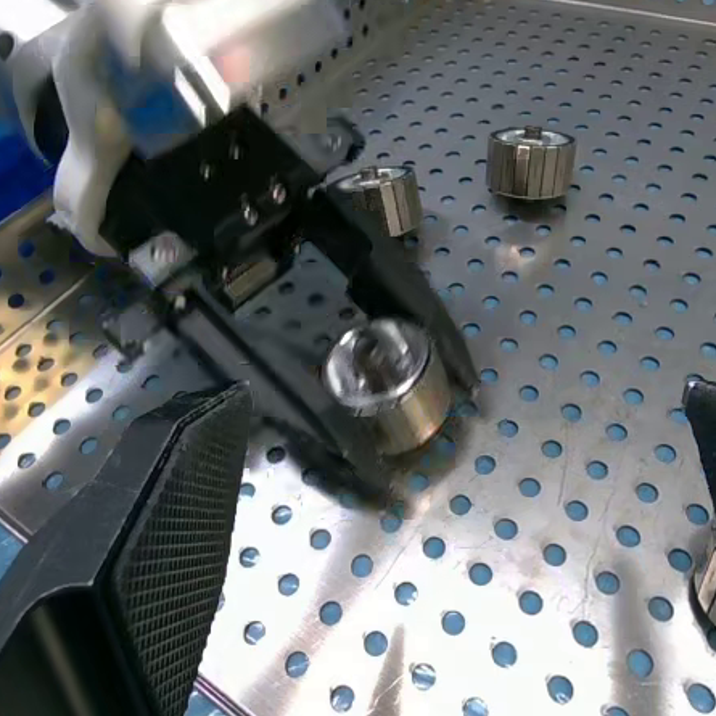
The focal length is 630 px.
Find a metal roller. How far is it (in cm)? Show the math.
Location: (530, 163)
Opposite edges: (488, 162), (573, 162)
Size in pixels = 573 − 488 = 85 px
Real size ≈ 3.5 cm
Distance from the camera = focal length × real size / size in pixels = 630 × 3.5 / 85 = 25.9 cm
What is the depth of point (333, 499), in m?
0.19
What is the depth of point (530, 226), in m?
0.26
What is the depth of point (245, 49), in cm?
11.2
